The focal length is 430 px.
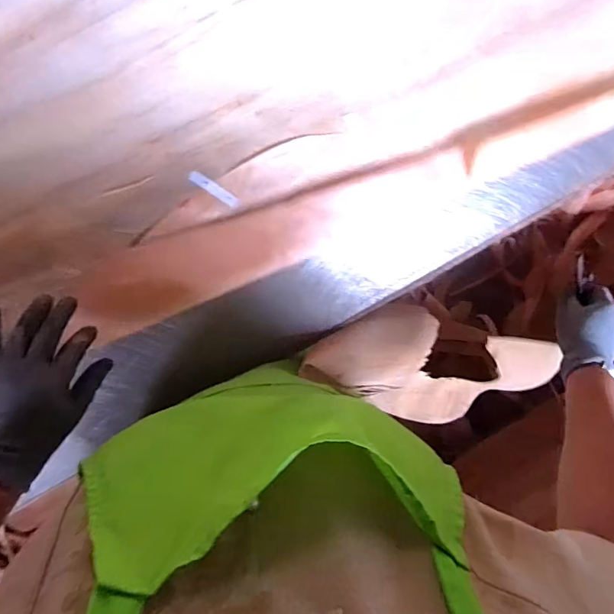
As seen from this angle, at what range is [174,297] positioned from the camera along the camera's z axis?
0.542 m

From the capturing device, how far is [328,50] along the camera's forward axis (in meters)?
0.567

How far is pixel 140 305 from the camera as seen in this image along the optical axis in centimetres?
53.3

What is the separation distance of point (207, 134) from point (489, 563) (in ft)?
1.715

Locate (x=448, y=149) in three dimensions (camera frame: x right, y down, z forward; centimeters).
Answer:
(18.4, -20.5, 55.3)

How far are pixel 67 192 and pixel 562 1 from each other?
2.285ft

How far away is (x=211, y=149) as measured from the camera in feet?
1.781

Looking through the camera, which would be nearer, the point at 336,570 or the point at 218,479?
the point at 336,570

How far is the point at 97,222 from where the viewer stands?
1.701ft

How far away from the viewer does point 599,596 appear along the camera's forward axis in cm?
24.7

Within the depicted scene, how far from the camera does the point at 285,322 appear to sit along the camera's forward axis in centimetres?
59.6

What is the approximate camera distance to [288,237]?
1.756ft

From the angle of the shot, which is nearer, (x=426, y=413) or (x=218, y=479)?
(x=218, y=479)

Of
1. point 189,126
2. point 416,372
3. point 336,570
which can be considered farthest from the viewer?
point 416,372

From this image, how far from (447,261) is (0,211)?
1.869 feet

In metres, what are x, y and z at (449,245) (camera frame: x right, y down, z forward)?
(0.198, -0.086, 0.599)

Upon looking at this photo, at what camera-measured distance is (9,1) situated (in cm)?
52.4

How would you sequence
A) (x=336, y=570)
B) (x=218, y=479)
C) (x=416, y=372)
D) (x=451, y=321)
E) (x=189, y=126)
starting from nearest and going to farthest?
(x=336, y=570) < (x=218, y=479) < (x=189, y=126) < (x=416, y=372) < (x=451, y=321)

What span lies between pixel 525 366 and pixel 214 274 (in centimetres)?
56.8

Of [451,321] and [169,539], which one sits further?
[451,321]

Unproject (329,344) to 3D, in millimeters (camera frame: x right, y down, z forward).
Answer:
(30, 48, 575)

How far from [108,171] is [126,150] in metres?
0.034

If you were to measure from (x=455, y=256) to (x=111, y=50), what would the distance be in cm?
52.4
